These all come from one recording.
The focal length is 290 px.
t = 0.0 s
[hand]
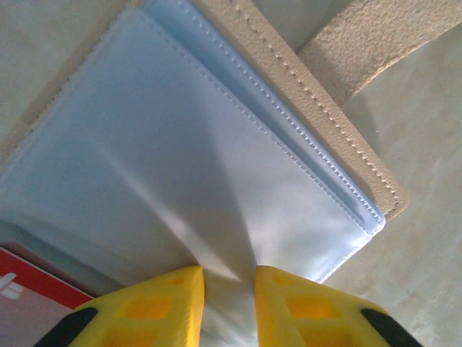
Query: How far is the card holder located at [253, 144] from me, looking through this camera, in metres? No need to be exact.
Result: About 0.08 meters from the camera.
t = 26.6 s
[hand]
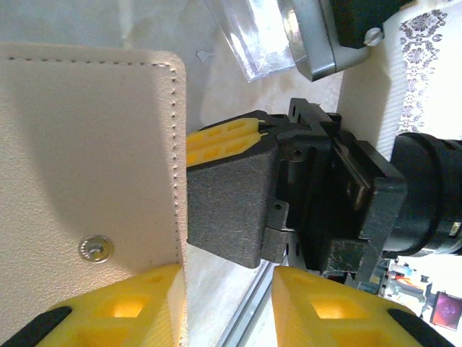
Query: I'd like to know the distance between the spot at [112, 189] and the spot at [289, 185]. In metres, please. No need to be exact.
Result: approx 0.07 meters
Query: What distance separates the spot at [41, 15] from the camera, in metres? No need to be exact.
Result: About 0.10 meters.
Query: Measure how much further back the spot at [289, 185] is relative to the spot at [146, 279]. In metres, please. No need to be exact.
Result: Just about 0.04 meters.
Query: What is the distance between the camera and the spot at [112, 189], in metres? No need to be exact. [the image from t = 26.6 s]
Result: Somewhere near 0.08 meters.
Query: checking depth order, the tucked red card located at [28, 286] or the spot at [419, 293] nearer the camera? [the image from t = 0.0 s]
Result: Pretty sure it's the tucked red card located at [28, 286].
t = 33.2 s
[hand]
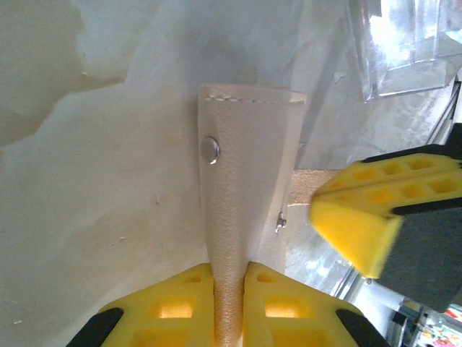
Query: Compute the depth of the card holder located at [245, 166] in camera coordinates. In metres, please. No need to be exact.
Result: Maybe 0.07 meters.
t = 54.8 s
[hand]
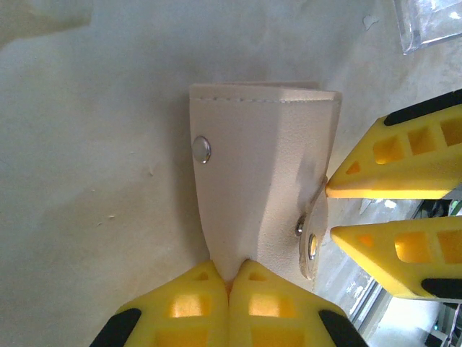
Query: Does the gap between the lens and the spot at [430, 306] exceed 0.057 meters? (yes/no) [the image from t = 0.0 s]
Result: yes
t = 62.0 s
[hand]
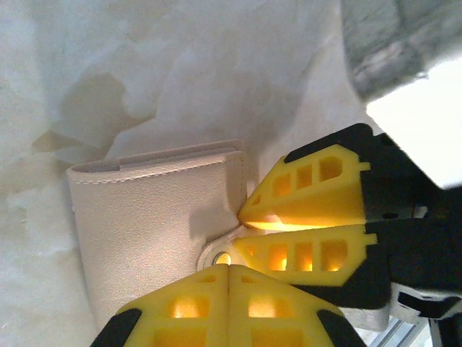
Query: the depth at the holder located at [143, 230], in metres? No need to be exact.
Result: The holder located at [143, 230] sits about 0.11 meters away.
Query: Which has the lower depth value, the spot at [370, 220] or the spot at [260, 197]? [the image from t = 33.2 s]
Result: The spot at [260, 197] is closest.
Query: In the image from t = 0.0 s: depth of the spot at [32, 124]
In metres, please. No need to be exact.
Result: Estimated at 0.07 meters.
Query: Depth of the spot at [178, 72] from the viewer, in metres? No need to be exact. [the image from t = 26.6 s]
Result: Close to 0.07 meters.
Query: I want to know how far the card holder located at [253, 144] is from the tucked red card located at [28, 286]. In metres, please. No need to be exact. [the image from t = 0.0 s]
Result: Around 0.07 meters.
